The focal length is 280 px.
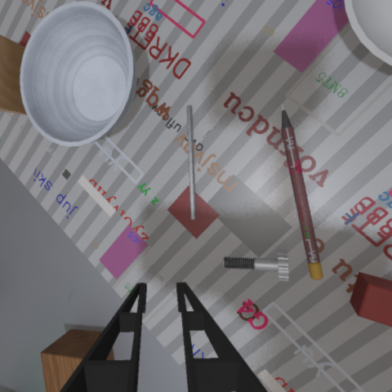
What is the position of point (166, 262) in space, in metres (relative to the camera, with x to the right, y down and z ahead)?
(-0.023, 0.051, 0.209)

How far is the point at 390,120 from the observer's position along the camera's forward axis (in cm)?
16.7

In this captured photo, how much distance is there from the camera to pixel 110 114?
0.207m

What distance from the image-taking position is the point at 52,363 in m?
0.203

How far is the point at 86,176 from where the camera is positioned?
0.222m

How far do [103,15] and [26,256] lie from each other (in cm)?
21.6

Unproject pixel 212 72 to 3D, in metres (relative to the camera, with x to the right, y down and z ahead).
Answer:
(0.010, -0.084, 0.189)

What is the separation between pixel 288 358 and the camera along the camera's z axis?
19.2 cm

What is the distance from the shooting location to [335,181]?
17.6cm

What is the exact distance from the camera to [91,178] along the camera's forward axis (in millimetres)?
221

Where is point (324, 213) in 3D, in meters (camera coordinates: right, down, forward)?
(0.077, 0.011, 0.179)

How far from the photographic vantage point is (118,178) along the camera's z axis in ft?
0.702

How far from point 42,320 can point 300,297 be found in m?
0.228

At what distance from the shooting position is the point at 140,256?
214mm
